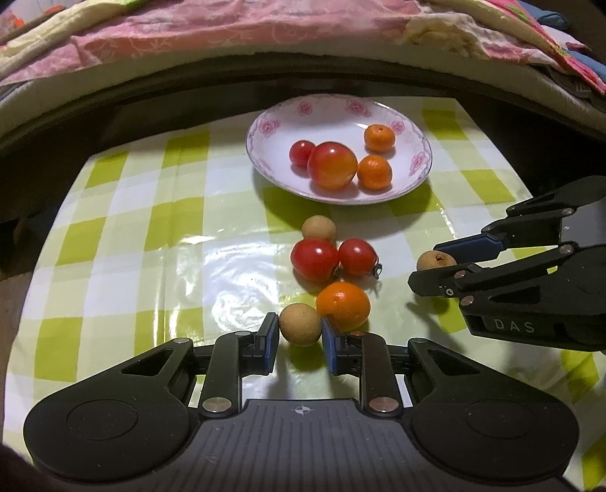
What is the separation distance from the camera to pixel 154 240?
22.4cm

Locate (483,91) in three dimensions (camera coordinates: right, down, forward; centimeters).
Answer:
(27.8, -25.1, 31.4)

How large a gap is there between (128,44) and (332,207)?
29.7 centimetres

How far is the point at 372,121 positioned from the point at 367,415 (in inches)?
12.47

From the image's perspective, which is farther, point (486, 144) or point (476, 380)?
point (486, 144)

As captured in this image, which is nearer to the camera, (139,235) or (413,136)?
(139,235)

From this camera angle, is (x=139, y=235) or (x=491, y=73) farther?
(x=491, y=73)

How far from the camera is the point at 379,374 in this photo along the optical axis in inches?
2.95

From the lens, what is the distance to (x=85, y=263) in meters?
0.207

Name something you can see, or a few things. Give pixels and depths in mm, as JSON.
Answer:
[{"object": "pink quilt", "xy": [226, 29], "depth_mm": 214}, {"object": "orange tomato", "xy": [342, 305], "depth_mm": 168}, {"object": "flowered plate", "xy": [416, 167], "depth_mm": 246}, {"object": "tan longan", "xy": [300, 324], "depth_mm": 143}]

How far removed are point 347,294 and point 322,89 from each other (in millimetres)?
269

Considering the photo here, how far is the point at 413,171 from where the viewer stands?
247mm

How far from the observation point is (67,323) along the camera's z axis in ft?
0.566

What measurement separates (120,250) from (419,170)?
282 mm

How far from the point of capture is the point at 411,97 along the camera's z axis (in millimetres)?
316

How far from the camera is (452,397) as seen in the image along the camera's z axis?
0.058 metres

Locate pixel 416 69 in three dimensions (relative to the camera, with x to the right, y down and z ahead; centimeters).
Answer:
(15.2, -24.9, 29.5)

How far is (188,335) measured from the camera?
0.180 meters
